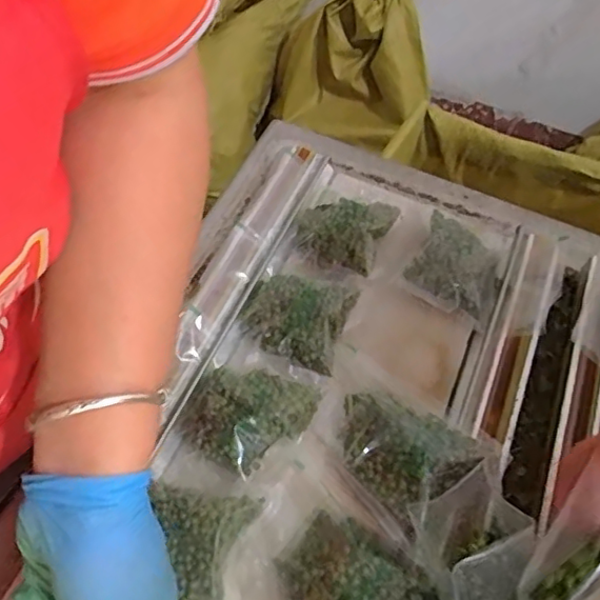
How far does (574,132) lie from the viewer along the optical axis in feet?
5.345

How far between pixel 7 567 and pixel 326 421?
0.232 metres

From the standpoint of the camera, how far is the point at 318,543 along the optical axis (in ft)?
1.228

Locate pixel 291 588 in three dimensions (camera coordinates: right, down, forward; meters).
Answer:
(-0.006, 0.173, 0.359)

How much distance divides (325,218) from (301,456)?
0.199 m

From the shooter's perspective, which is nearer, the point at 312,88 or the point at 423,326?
the point at 423,326

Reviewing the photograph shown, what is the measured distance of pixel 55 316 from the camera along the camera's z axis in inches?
11.06

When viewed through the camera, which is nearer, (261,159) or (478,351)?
(478,351)

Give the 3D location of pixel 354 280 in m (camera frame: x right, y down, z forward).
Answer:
(0.044, -0.016, 0.490)

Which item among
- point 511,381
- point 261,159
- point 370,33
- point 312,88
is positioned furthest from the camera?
point 312,88

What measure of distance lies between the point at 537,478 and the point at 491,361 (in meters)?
0.091

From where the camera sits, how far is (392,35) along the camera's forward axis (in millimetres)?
1123

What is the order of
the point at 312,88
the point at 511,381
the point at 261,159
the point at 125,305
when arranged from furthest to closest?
the point at 312,88 > the point at 261,159 > the point at 511,381 > the point at 125,305

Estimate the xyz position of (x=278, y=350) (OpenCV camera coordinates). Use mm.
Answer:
(-17, 38, 451)

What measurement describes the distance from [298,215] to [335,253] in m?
0.054

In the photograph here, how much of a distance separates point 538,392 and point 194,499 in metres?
0.292

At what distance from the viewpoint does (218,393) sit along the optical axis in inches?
16.43

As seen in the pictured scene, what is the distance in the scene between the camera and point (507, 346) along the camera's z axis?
1.594 ft

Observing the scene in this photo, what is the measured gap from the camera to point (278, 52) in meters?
1.250

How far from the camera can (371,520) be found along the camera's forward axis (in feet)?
1.278

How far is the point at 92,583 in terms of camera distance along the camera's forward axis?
0.261 metres

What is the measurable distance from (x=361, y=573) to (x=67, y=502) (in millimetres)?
179

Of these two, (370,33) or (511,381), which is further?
(370,33)
